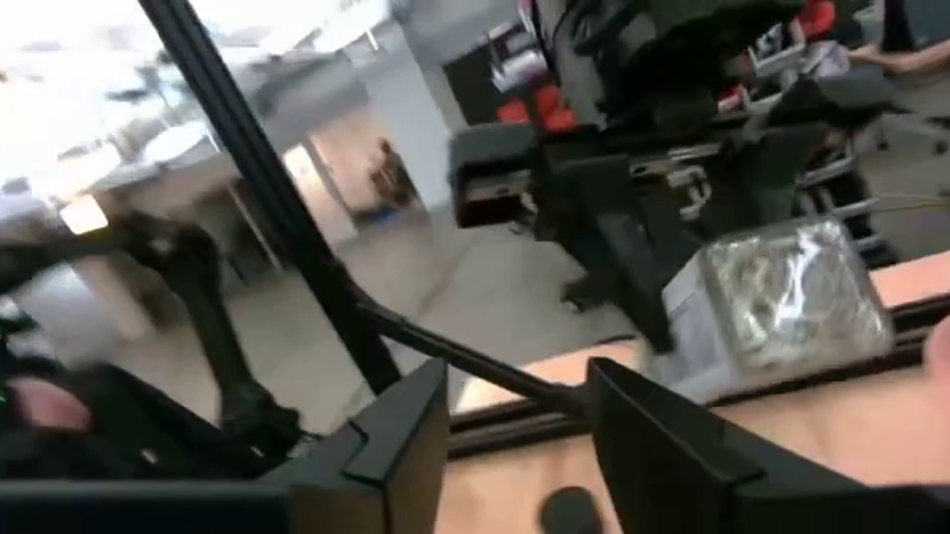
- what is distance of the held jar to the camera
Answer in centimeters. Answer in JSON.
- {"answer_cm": 14.4}
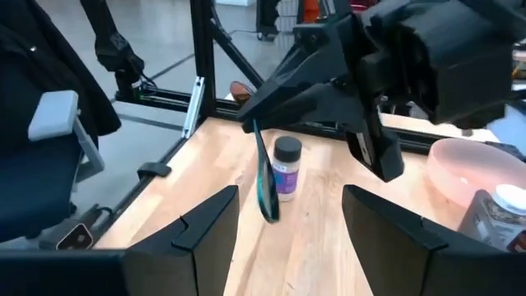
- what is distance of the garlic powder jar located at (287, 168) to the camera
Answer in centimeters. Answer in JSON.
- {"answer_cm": 42.7}
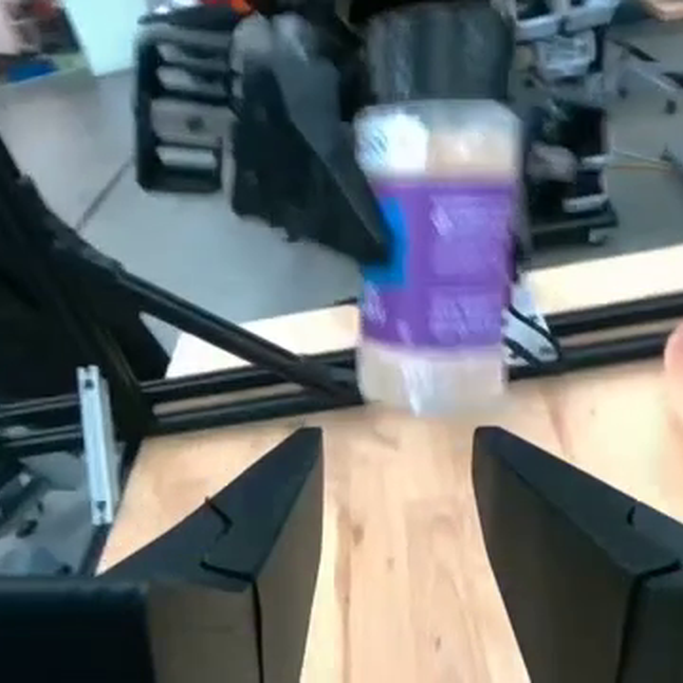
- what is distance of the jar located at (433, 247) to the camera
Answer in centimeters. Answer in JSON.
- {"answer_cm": 17.3}
